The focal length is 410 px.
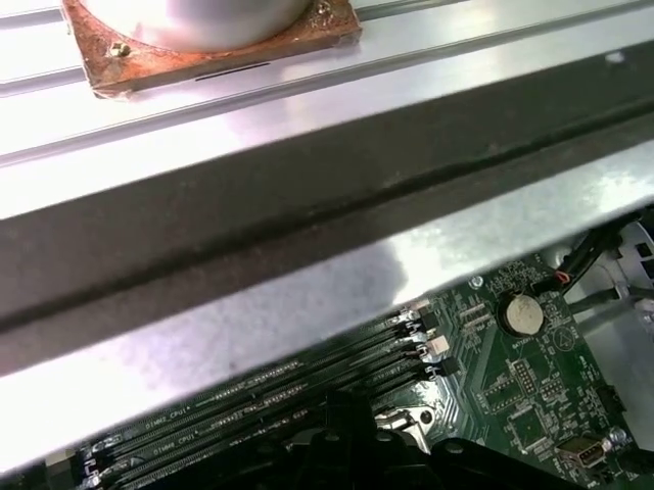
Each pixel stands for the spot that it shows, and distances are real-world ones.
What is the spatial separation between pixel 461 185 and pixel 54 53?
255 mm

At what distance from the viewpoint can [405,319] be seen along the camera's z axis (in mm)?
183

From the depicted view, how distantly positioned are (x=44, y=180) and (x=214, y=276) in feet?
0.69

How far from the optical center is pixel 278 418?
0.17 meters

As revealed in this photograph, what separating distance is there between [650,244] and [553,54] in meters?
0.14

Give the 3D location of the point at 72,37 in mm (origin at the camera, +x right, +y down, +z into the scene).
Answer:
(-137, -115, 218)

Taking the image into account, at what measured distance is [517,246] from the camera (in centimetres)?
4.1

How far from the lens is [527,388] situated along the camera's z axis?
0.19 meters

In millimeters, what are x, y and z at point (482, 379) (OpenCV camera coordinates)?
(75, 62, 191)

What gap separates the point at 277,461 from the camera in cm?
9.9

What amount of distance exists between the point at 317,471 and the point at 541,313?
0.15 meters

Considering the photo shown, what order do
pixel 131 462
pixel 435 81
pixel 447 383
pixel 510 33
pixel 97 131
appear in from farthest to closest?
pixel 510 33, pixel 435 81, pixel 97 131, pixel 447 383, pixel 131 462

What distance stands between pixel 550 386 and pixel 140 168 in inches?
9.15

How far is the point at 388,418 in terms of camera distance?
17.6cm

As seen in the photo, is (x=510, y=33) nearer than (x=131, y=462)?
No

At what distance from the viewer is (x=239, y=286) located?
3.5 cm

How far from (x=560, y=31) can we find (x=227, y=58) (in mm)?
235

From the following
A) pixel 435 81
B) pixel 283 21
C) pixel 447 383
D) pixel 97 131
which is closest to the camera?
pixel 447 383

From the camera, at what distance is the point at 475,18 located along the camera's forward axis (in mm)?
275

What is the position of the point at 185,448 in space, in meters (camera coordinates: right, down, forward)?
(-0.056, 0.080, 0.161)

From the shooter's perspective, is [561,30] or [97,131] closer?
[97,131]

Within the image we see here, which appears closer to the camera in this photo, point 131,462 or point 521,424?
point 131,462

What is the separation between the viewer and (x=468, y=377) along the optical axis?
0.623ft
